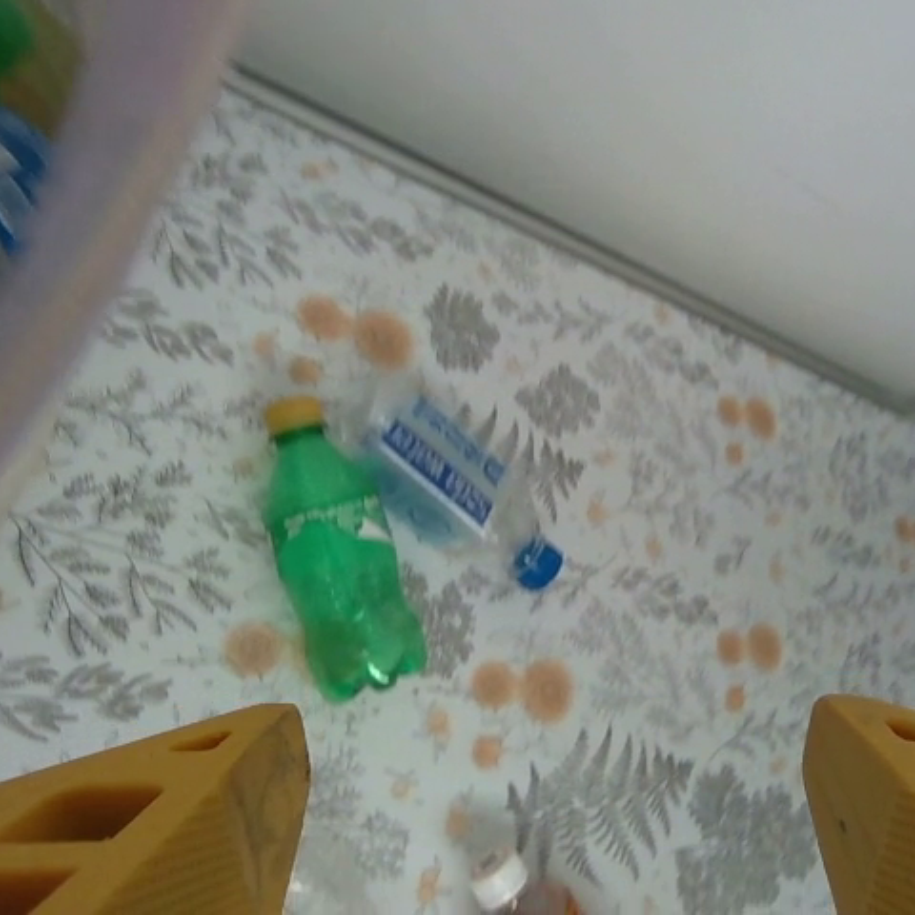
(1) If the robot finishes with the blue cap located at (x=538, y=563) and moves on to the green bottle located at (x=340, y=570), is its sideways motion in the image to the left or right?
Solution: Left.
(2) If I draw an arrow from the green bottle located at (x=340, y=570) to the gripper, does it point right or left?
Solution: Right.
